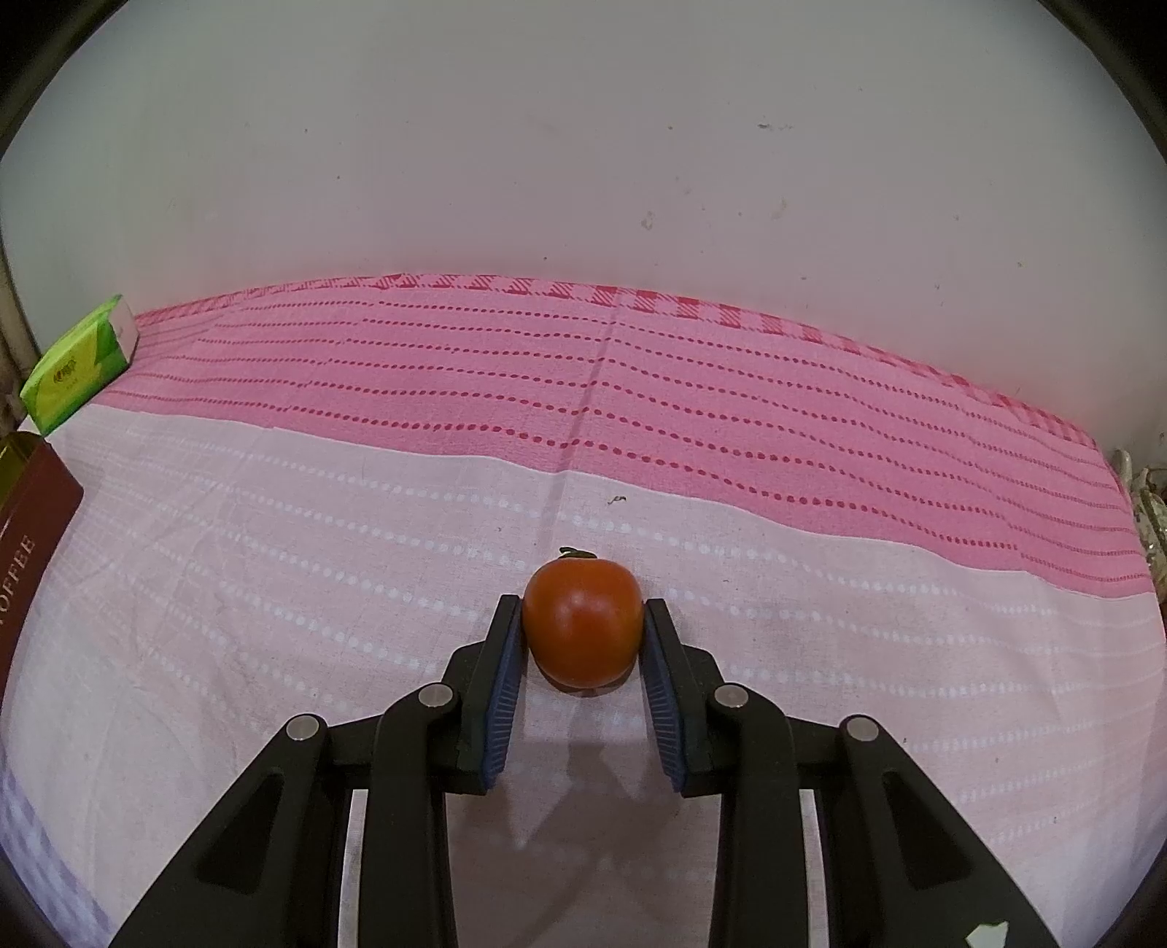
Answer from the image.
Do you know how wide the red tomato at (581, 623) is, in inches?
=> 1.2 in, roughly.
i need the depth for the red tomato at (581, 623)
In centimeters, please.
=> It's about 10.1 cm away.
